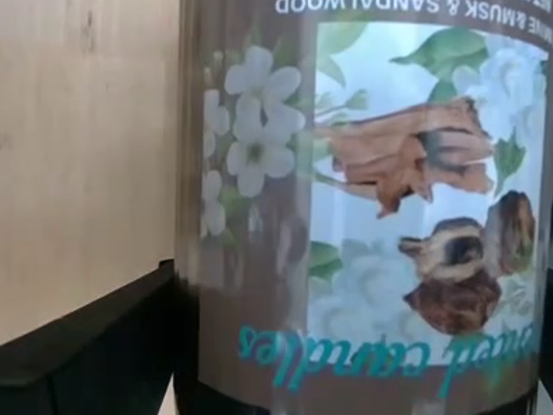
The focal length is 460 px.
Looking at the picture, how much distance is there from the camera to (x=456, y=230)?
0.222 ft

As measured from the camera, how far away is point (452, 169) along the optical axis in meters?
0.07

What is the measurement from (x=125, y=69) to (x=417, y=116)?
8.0 centimetres

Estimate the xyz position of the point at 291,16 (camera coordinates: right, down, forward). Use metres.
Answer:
(0.002, -0.029, 0.069)

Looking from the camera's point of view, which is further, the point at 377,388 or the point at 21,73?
the point at 21,73

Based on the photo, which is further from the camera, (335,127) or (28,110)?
(28,110)

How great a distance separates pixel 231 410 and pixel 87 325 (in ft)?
0.09

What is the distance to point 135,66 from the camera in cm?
11.7

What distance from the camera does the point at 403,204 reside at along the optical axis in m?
0.07

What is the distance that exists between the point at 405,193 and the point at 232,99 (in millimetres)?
31

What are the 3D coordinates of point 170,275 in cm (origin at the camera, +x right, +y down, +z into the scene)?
(-2.2, 1.4, 9.8)

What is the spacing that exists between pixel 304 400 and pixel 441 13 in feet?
0.20

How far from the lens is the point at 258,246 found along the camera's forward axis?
0.236ft

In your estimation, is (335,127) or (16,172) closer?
(335,127)

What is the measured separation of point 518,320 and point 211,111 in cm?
6.2

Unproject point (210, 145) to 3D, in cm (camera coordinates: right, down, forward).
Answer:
(-1.1, -1.0, 7.8)

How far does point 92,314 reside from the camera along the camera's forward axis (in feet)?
0.26

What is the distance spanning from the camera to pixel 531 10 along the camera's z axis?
0.07 metres

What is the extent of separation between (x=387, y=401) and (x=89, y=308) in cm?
5.2

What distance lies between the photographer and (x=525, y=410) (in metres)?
0.08

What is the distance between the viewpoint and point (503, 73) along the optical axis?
69 mm
